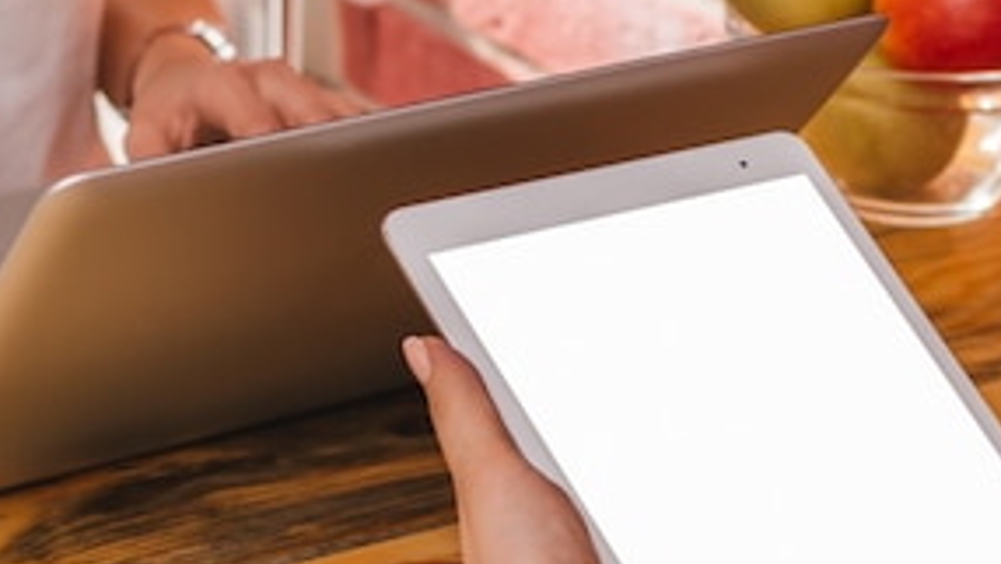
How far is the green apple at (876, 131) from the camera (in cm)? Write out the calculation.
Opposite edges: (947, 84), (851, 196)
Real size ≈ 7.9 cm
Size in pixels = √((947 − 851)² + (196 − 84)²) = 148 px
Focal length ≈ 2600 px
Depth = focal length × real size ÷ size in pixels = 2600 × 7.9 ÷ 148 = 138.8 cm
